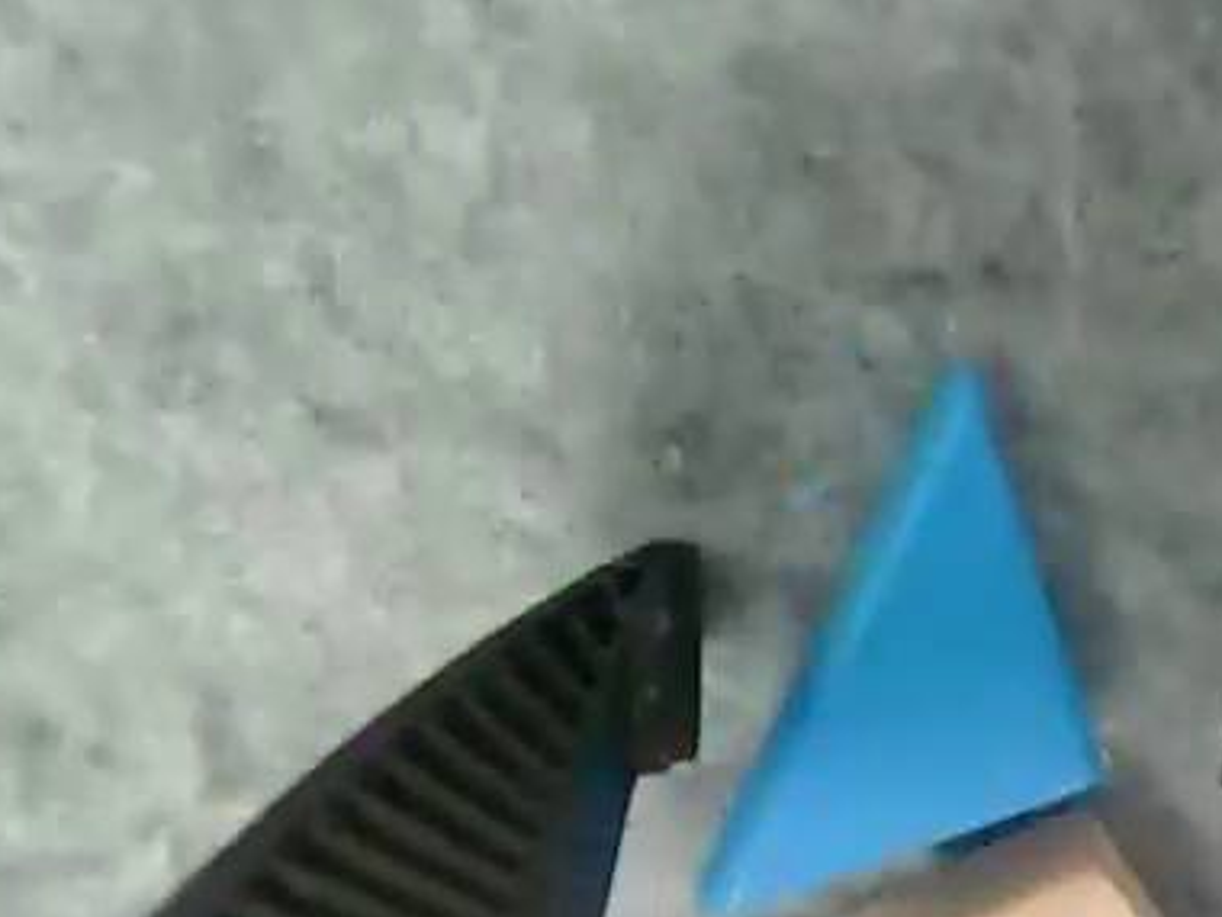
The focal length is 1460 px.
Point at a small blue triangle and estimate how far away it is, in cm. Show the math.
Location: (914, 664)
Edges: (819, 630), (1101, 770)
Size in pixels = √((1101 - 819)² + (770 - 630)²) = 315 px
True size ≈ 2.7 cm
Depth = focal length × true size / size in pixels = 1460 × 2.7 / 315 = 12.5 cm
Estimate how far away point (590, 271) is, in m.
0.124
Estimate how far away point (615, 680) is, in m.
0.111
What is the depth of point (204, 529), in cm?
13.4
